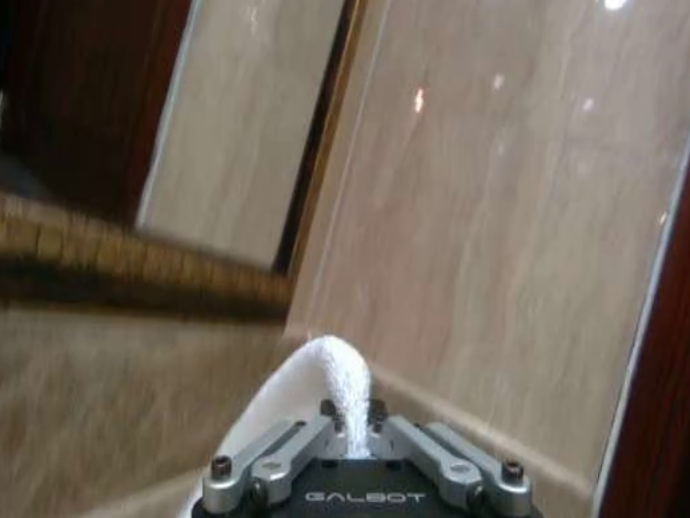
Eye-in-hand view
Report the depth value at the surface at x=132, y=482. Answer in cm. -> 36.3 cm
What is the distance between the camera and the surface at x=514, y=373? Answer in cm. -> 52.3 cm
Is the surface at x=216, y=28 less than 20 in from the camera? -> no
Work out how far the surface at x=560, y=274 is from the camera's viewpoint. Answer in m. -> 0.521 m
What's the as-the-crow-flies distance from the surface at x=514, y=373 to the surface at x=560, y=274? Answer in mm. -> 102 mm
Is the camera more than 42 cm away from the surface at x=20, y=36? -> yes
